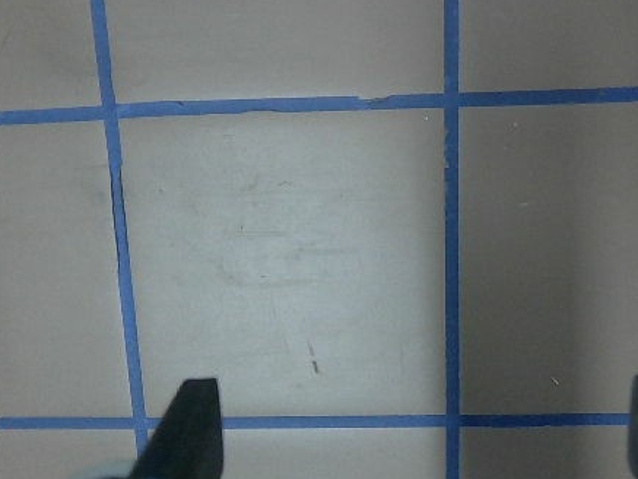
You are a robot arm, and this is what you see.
Taking depth into account, what's the distance between the surface at <270, 215> and the surface at <606, 441> (centimetres)?
29.9
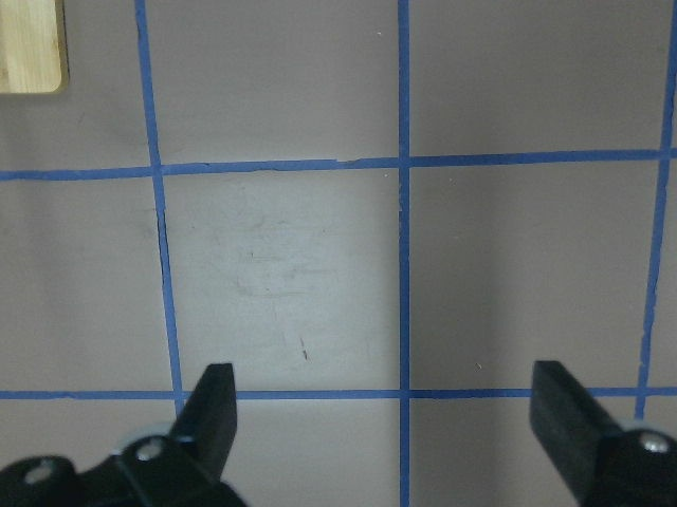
Taking depth into account, what's the distance between the surface at <12, 231> and the surface at <4, 196> (centimetres)?
3.5
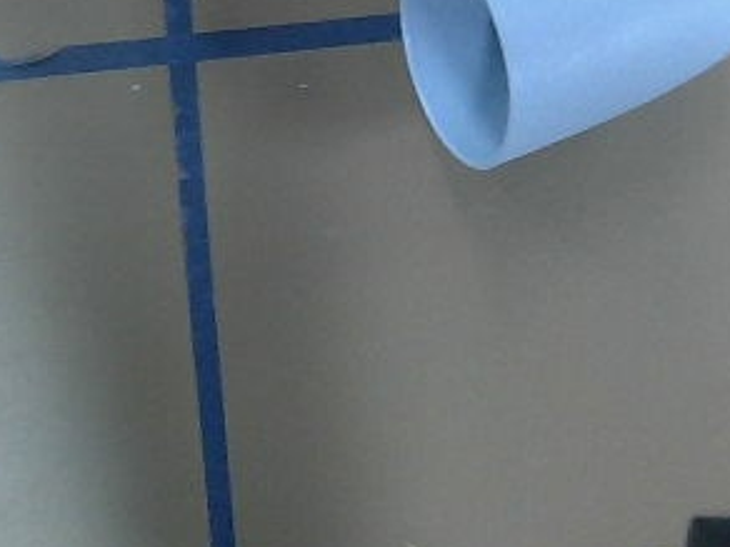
Taking depth into account, what's the distance between the surface at <3, 460> and the surface at <371, 398> (centimetres)?
14.2
